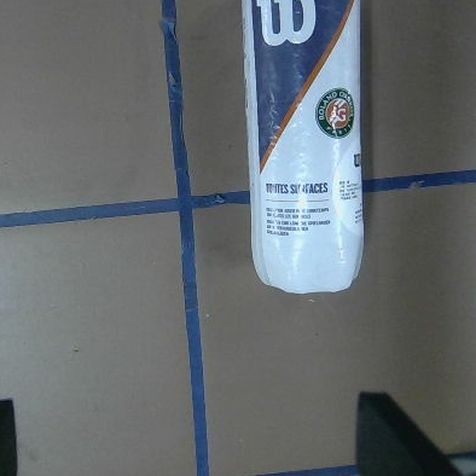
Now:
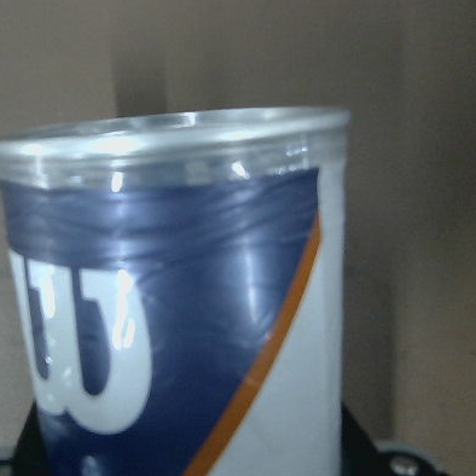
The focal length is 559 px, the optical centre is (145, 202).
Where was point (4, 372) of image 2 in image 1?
[198, 85]
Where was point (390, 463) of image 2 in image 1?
on the gripper
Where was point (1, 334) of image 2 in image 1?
[198, 66]
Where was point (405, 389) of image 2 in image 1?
[378, 89]
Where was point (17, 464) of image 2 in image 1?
on the gripper
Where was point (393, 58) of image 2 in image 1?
out of view
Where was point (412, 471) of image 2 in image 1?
on the gripper
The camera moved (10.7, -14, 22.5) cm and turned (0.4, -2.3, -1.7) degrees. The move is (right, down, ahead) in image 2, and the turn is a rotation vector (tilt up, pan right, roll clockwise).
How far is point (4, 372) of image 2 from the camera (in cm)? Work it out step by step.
Match in image 1: (198, 85)
Lens distortion: small
Without the rotation = (198, 85) rotated by (-0.4, 2.3, 1.7) degrees = (224, 90)
Shift in y = 90 - 372 = -282 px
Pixels from centre = 90 - 202 = -112 px
Depth = (focal length · move down - pixels from centre · move ahead) / shift = (559 · (-14) - (-112) · 22.5) / (-282) = (-7826 - (-2520)) / (-282) = -5306 / (-282) = 18.8 cm
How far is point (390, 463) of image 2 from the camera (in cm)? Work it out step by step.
Match in image 1: it moves with the camera, so can't triangulate
Estimated depth ≈ 11.1 cm
